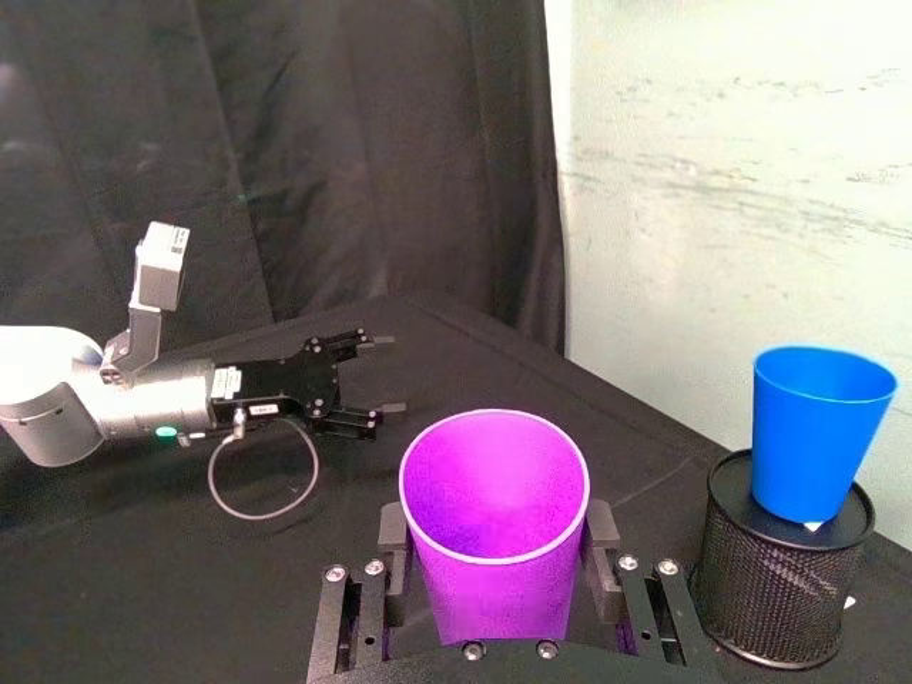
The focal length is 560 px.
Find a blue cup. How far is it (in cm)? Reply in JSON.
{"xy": [817, 431], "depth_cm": 26.9}
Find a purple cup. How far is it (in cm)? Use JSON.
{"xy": [495, 533], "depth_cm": 18.1}
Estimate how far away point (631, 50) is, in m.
0.804
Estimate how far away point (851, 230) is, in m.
0.608
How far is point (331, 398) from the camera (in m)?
0.439
